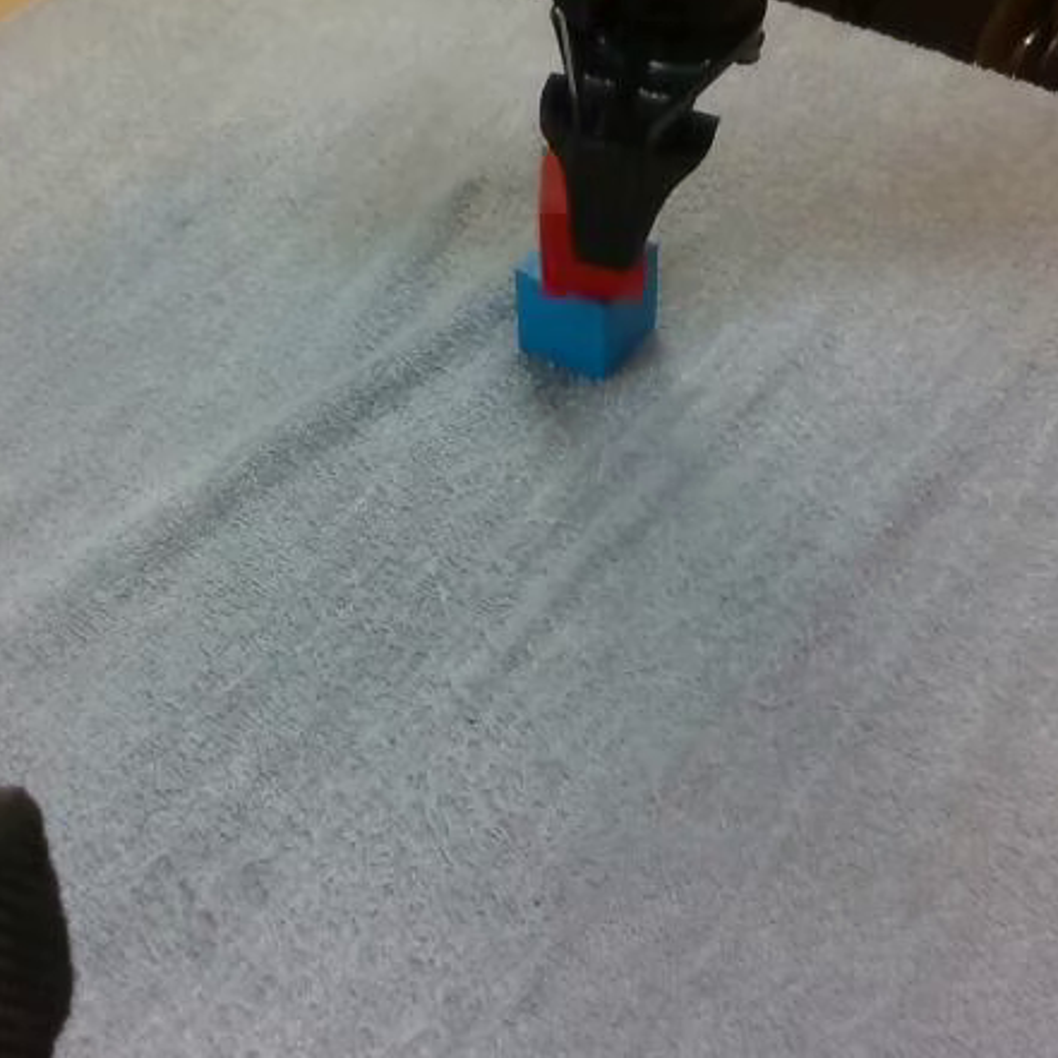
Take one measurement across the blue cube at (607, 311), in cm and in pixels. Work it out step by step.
Real size ≈ 5.2 cm
Edge pixels: (520, 317), (656, 308)
Size in the image = √((656 - 520)² + (317 - 308)²) = 136 px
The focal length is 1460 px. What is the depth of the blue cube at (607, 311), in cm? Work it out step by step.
Distance from the camera = focal length · real size / size in the image = 1460 · 5.2 / 136 = 55.8 cm
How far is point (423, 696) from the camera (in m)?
0.458
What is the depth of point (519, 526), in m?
0.503
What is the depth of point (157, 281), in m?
0.599
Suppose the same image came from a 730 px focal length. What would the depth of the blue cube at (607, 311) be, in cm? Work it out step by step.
Distance from the camera = focal length · real size / size in the image = 730 · 5.2 / 136 = 27.9 cm
